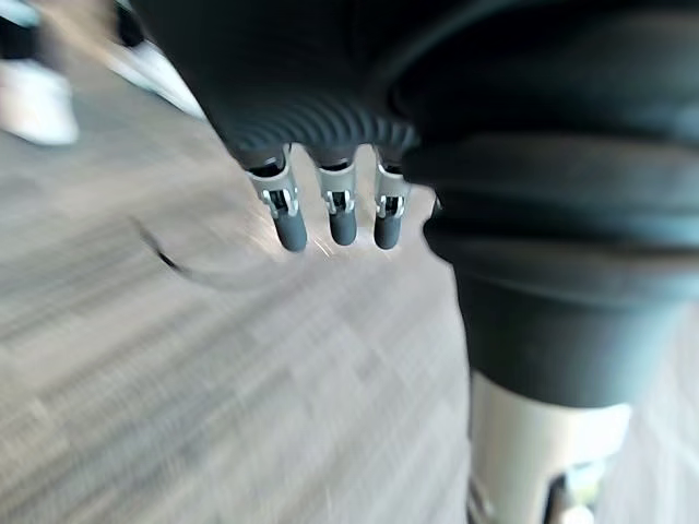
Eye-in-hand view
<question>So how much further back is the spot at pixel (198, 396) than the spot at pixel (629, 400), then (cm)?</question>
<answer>54 centimetres</answer>
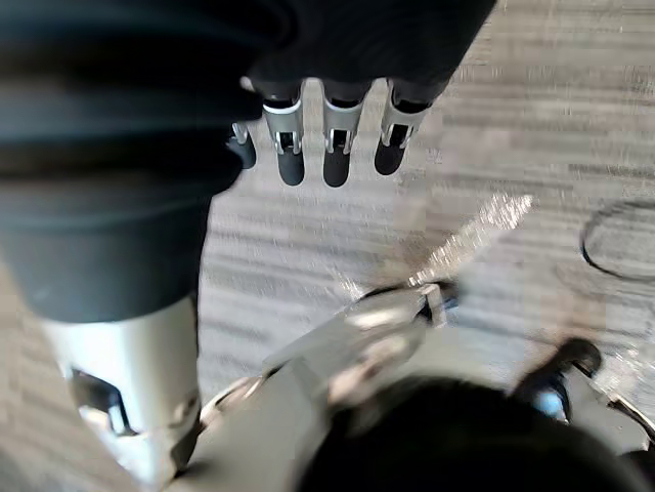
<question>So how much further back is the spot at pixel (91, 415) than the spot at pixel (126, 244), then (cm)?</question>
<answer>3 centimetres</answer>
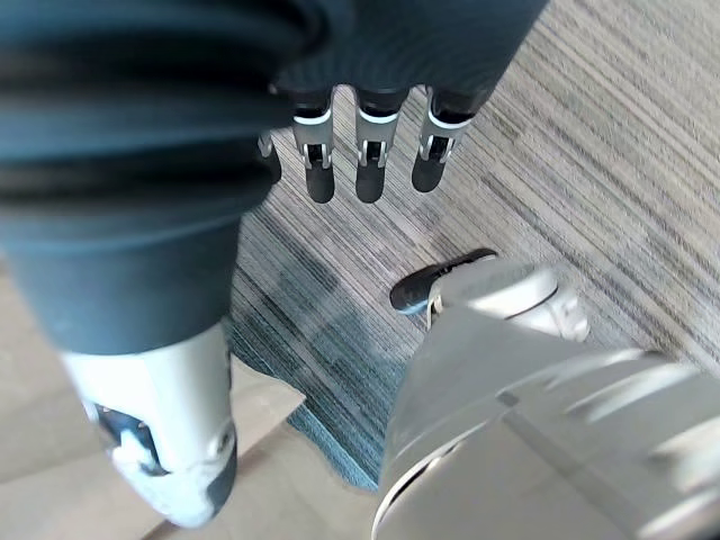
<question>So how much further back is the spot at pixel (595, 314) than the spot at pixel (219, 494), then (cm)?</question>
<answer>43 centimetres</answer>
